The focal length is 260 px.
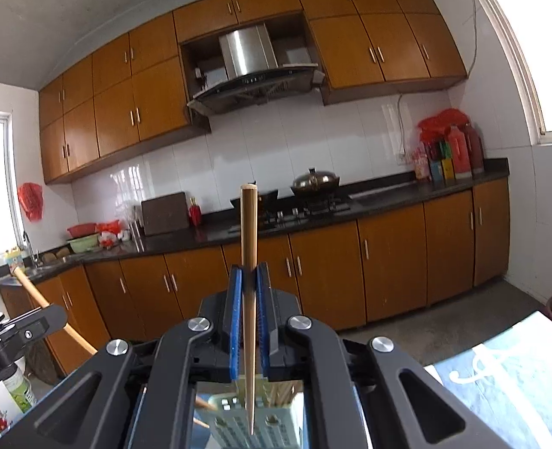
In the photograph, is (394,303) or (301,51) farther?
(301,51)

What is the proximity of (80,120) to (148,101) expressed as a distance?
0.712 meters

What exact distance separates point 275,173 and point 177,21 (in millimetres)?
1411

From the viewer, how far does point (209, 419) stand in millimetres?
286

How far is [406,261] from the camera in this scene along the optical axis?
141.9cm

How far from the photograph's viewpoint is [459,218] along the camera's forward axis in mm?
1337

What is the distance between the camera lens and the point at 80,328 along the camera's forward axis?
1.436 metres

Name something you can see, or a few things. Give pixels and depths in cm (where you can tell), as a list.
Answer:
- single chopstick [249, 236]: 11.1 cm
- grey perforated holder [262, 429]: 29.1 cm
- blue striped cloth [507, 380]

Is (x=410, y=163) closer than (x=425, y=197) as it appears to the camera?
No

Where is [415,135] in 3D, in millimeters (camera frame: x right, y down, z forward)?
(1122, -671, 1813)

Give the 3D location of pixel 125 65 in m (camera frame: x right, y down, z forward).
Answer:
(-1.131, -1.209, 1.510)

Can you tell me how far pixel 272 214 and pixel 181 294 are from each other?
776mm

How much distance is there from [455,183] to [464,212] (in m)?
0.201

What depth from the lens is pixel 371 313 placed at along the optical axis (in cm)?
150.1

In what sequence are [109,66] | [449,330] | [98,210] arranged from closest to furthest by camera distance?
[449,330]
[109,66]
[98,210]

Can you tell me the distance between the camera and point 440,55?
1.334 meters

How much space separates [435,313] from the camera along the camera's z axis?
1.444 metres

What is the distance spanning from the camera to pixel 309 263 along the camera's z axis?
146.4 cm
